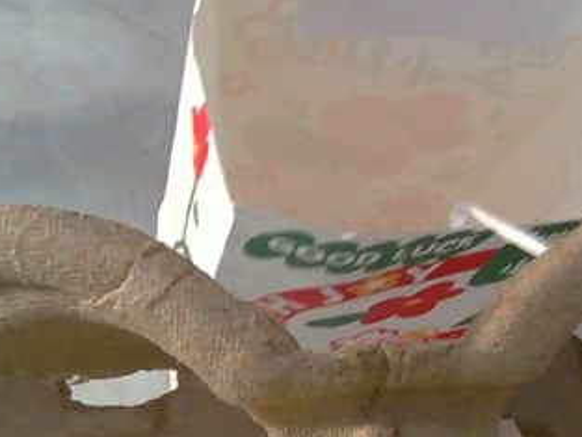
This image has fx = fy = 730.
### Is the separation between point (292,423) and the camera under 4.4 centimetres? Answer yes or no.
no

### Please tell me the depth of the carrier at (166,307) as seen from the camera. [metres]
0.07 metres

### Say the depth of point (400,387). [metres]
0.07 metres

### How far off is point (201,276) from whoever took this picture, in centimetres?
7 centimetres

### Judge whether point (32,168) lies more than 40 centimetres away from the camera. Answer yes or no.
yes

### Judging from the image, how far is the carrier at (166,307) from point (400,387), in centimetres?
2 centimetres

